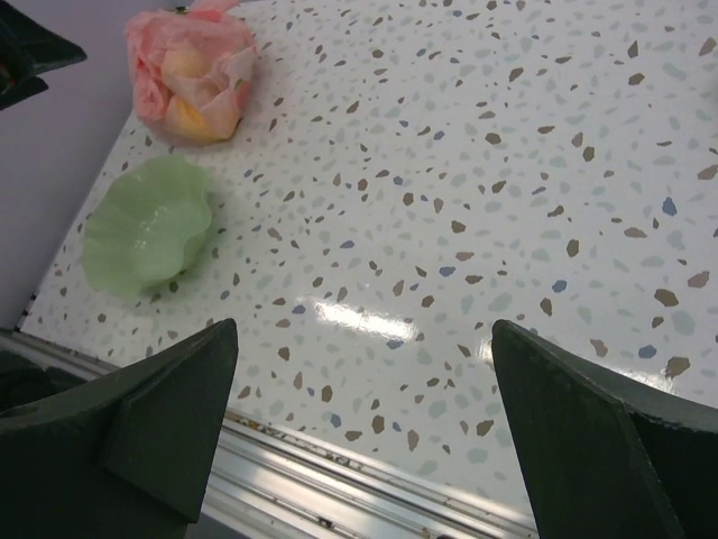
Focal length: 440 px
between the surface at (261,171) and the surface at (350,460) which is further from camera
The surface at (261,171), I'd say.

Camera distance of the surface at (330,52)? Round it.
I'd estimate 71 cm.

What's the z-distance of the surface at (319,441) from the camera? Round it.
Around 49 cm.

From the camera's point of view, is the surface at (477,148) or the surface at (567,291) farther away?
The surface at (477,148), I'd say.

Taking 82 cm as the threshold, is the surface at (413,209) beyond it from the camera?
No

